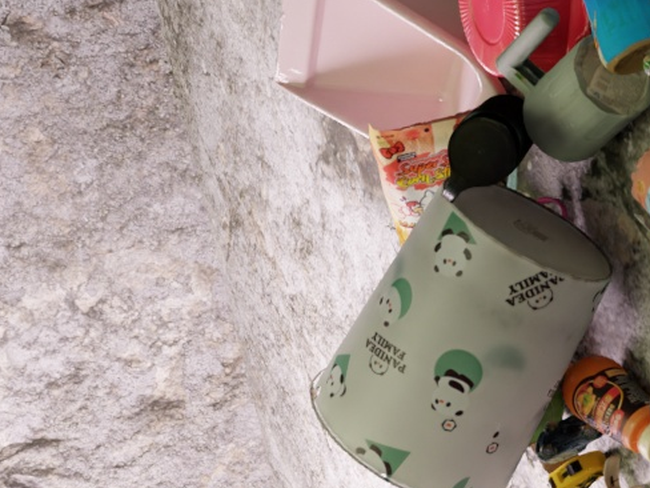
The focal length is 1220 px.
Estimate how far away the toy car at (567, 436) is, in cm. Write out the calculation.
Opposite edges: (537, 457), (597, 429)
Actual size across the line of sight ≈ 6.8 cm
Size in pixels = sqrt((597 - 537)^2 + (457 - 429)^2) = 66 px
Depth = focal length * actual size / size in pixels = 1220 * 6.8 / 66 = 125.7 cm
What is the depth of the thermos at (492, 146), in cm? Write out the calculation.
Opposite edges: (521, 98), (449, 200)
Actual size across the line of sight ≈ 11.6 cm
Size in pixels = sqrt((521 - 449)^2 + (200 - 98)^2) = 125 px
Depth = focal length * actual size / size in pixels = 1220 * 11.6 / 125 = 113.2 cm
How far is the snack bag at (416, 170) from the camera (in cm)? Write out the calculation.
Opposite edges: (405, 127), (404, 242)
Actual size across the line of sight ≈ 12.6 cm
Size in pixels = sqrt((405 - 404)^2 + (242 - 127)^2) = 115 px
Depth = focal length * actual size / size in pixels = 1220 * 12.6 / 115 = 133.7 cm
